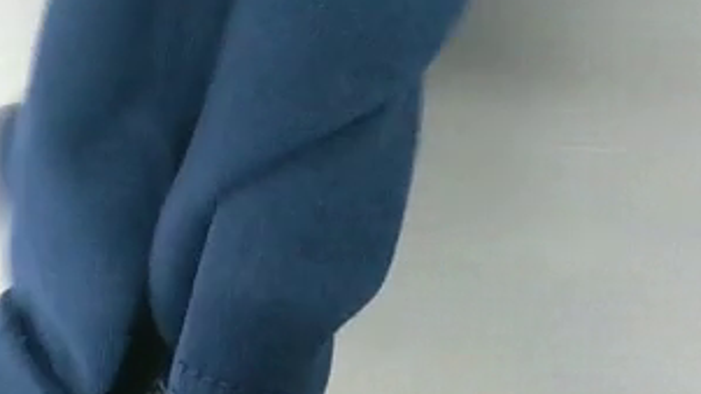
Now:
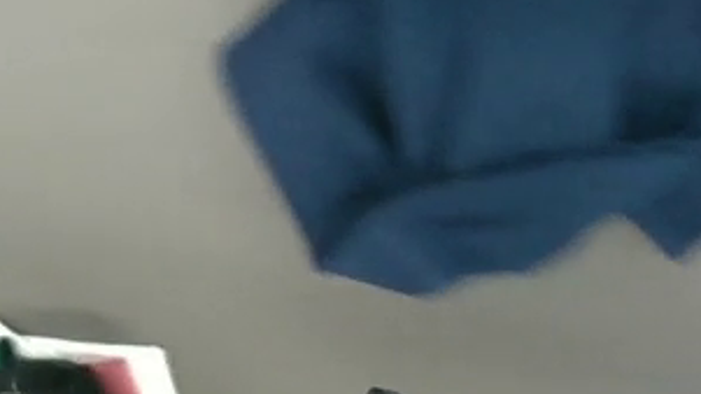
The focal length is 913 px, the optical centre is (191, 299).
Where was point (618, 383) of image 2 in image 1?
out of view
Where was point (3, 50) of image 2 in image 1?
hidden
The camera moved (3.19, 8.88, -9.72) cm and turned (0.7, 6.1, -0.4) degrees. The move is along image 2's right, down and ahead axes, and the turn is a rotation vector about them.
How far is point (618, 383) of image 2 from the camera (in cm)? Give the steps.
In image 1: out of view, so can't triangulate
Depth ≈ 28.5 cm
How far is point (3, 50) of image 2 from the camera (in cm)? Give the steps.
In image 1: hidden, so can't triangulate
Depth ≈ 36.5 cm
